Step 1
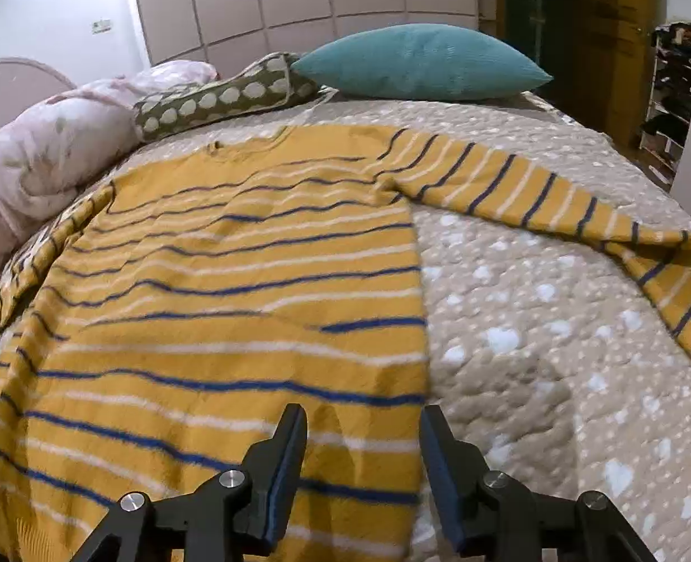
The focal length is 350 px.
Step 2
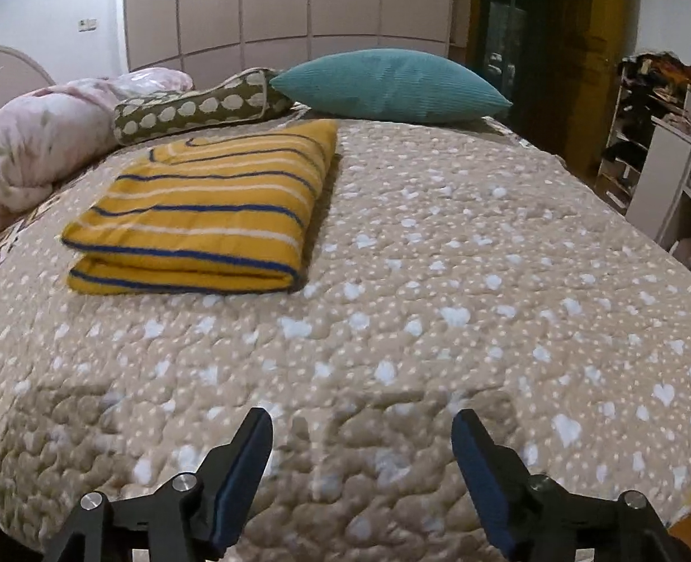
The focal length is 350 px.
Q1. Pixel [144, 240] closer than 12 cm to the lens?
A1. No

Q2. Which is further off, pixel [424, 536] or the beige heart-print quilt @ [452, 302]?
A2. beige heart-print quilt @ [452, 302]

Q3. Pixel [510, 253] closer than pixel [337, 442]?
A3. No

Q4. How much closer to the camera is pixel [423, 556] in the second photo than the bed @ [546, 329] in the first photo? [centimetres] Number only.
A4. 5.7

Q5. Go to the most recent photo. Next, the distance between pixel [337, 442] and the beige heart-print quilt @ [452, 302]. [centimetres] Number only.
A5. 11.5

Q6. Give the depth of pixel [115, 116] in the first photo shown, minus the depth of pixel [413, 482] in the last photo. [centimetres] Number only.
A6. 45.7

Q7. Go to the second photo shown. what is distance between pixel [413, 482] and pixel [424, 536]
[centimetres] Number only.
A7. 2.6

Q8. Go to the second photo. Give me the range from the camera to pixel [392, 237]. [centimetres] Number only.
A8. 27.3

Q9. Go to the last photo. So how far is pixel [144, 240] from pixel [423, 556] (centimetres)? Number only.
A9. 25.8

